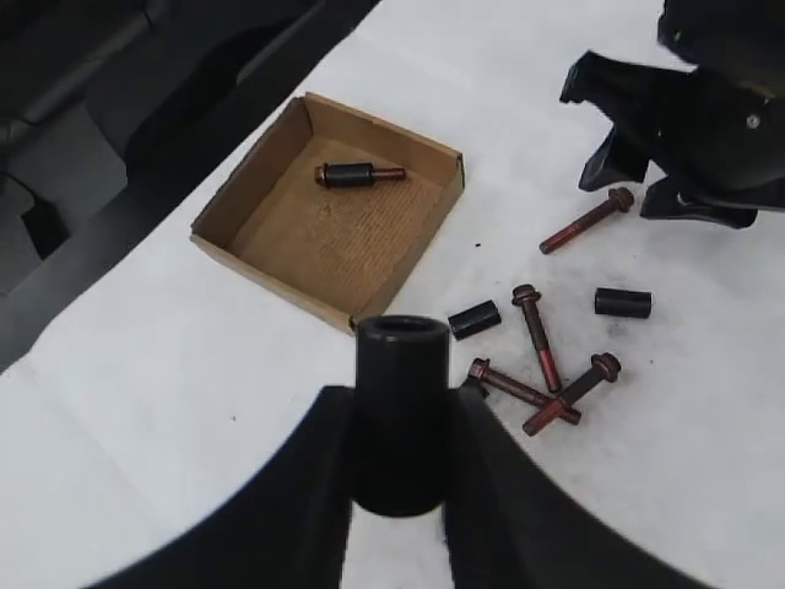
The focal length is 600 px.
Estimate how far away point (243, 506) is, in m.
0.075
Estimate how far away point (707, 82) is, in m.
0.262
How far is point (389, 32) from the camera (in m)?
0.560
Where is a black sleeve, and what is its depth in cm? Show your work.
Pixel: (400, 368)
Edge pixels: (394, 517), (401, 316)
Apparent size = √((401 − 394)² + (517 − 316)²) = 201 px
True size ≈ 3.6 cm
Distance from the camera = focal length × true size ÷ apparent size = 600 × 3.6 ÷ 201 = 10.7 cm
